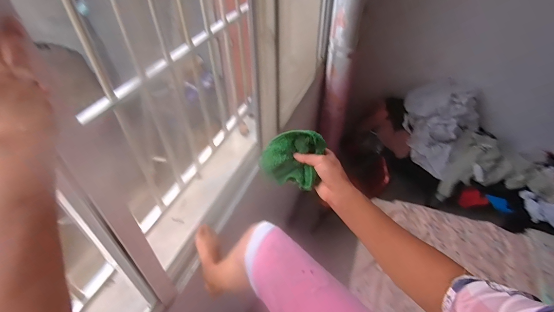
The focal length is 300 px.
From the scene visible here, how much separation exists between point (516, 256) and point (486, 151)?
90.0cm

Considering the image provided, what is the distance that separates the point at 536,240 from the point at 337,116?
134.1 centimetres

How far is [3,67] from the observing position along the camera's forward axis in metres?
0.291

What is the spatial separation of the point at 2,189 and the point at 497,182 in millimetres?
2749

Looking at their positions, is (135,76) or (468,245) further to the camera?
(468,245)

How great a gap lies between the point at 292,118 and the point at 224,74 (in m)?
0.834

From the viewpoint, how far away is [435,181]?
2.339 m

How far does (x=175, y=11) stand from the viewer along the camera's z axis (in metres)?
0.937

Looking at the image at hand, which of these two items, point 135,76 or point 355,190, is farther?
point 135,76

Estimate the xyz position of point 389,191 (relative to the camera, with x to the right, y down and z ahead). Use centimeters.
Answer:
(89.9, 28.2, 237.5)

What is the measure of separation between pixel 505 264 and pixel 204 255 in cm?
158.0

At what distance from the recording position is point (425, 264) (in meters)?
0.436

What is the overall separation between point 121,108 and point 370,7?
1.659 m

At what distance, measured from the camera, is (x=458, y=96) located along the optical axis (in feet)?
7.058

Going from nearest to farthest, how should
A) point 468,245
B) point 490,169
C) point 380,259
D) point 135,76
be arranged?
1. point 380,259
2. point 135,76
3. point 468,245
4. point 490,169

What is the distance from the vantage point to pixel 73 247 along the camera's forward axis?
2.875ft

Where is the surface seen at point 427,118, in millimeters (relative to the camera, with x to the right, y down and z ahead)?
(1136, -285, 2246)

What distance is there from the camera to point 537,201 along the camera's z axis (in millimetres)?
2183

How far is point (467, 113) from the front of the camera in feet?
7.511

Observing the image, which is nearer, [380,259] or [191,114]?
[380,259]

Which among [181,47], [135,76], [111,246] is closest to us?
[111,246]

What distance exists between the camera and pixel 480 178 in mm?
2247

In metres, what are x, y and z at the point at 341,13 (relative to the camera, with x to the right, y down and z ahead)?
(0.366, -0.805, 1.690)
